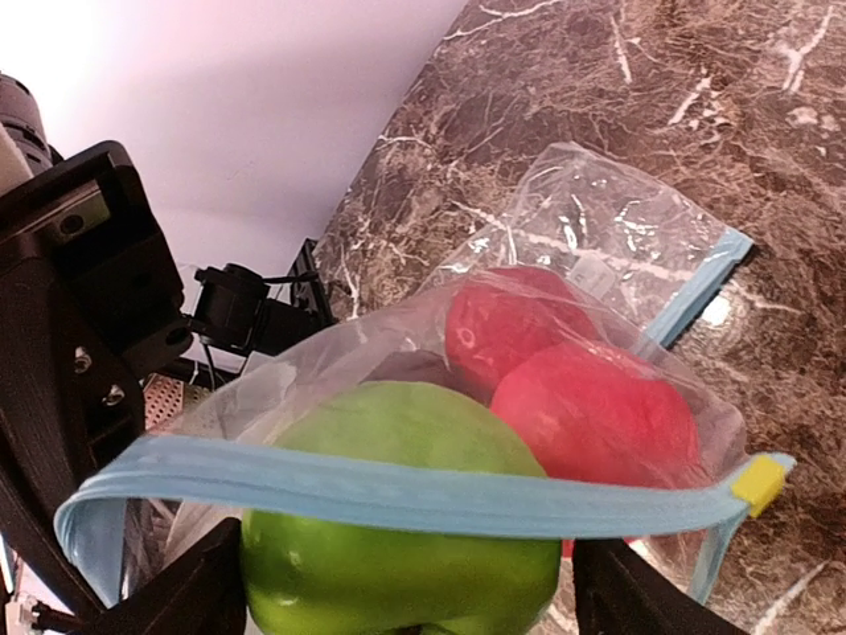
Question: Where does the green apple sit, left or right, with respect to the gripper?
Answer: left

